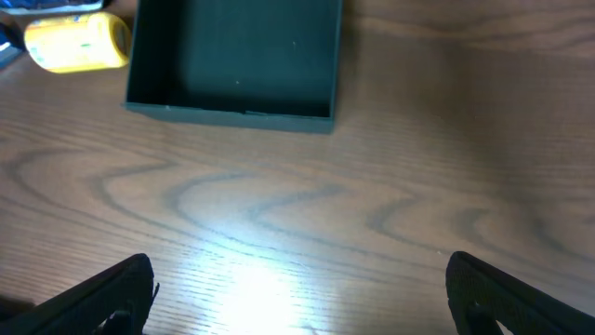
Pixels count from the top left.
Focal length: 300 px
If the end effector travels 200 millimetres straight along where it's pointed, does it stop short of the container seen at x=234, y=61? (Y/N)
Y
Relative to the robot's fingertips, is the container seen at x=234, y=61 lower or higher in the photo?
higher
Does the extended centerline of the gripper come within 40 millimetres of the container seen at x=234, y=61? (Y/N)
N
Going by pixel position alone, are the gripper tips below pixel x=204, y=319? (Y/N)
N
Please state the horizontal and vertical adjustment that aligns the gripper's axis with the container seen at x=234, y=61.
left: 73 millimetres / up: 36 millimetres
